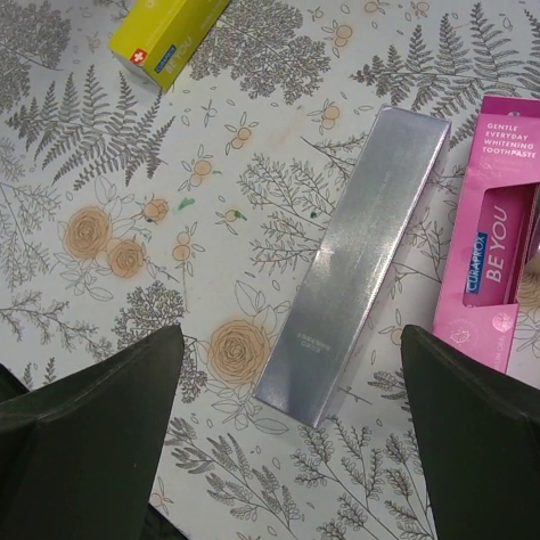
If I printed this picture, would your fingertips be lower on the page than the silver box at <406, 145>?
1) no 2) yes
2
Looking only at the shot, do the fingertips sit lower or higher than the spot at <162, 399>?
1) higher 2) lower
1
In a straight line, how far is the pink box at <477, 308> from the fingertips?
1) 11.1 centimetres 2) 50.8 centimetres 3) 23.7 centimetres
1
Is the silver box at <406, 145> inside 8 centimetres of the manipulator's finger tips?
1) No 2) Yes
1
